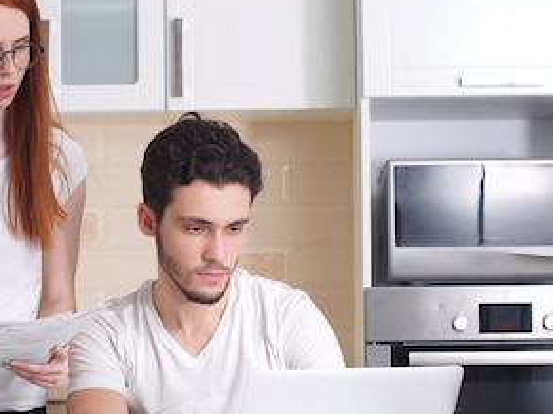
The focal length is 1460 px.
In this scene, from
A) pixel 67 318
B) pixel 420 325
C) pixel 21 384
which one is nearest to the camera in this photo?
pixel 67 318

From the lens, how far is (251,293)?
2335 millimetres

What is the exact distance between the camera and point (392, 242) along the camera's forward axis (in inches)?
130

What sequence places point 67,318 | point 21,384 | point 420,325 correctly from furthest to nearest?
1. point 420,325
2. point 21,384
3. point 67,318

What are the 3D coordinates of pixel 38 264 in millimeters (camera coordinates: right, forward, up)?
(-402, 2447, -98)

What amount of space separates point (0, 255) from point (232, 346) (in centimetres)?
43

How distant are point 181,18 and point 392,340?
2.99ft

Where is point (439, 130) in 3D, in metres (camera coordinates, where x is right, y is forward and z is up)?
(0.42, 3.79, 0.20)

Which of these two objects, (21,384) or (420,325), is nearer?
(21,384)

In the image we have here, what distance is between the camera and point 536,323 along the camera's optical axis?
3.28m

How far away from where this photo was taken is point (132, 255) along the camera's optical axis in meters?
3.78

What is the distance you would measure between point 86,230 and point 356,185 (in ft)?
2.34

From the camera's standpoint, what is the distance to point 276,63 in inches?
137

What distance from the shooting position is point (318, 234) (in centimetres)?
379

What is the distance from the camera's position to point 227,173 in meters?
2.26

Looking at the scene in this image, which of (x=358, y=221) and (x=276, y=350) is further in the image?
(x=358, y=221)

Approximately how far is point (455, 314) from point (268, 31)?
80cm

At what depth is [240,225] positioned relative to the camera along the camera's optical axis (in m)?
2.26

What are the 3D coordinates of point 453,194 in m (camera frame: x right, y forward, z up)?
(0.40, 3.33, 0.03)

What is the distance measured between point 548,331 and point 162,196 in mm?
1303

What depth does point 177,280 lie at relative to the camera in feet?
7.38

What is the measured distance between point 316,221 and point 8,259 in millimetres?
1501

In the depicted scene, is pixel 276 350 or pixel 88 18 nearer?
pixel 276 350
